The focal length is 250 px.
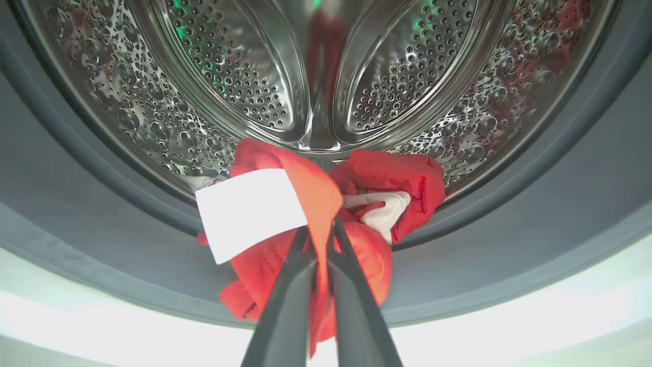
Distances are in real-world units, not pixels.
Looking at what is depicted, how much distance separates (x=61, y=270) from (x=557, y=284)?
26.8 centimetres

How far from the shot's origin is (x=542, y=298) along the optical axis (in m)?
0.15

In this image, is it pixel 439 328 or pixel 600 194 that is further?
pixel 439 328

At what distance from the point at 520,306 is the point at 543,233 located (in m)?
0.06

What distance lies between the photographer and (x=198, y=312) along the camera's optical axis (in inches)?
6.14

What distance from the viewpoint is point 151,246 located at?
0.16 metres

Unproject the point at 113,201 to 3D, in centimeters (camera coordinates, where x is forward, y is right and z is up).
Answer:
(15.4, -13.2, -1.3)

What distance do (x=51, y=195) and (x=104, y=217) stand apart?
29 mm

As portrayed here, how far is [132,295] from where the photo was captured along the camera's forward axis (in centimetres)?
13.9

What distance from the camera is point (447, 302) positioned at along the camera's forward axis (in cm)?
14.5

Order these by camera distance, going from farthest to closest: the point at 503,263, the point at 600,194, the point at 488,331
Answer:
the point at 488,331 > the point at 503,263 > the point at 600,194

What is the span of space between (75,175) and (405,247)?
0.691 ft

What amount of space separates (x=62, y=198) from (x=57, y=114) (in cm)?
5.1

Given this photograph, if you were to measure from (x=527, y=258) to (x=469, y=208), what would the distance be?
4.3 centimetres

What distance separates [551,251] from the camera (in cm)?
11.9

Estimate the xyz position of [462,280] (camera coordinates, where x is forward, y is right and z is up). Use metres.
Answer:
(0.146, 0.081, -0.059)

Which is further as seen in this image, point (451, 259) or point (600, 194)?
point (451, 259)

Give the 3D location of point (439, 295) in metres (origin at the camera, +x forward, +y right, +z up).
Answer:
(0.149, 0.069, -0.069)

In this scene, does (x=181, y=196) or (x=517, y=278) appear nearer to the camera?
(x=517, y=278)

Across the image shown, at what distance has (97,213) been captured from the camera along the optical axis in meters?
0.14

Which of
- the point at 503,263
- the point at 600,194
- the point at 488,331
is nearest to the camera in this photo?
the point at 600,194

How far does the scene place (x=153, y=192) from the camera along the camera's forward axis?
18.1 centimetres

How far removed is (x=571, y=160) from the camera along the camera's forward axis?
11.6 centimetres
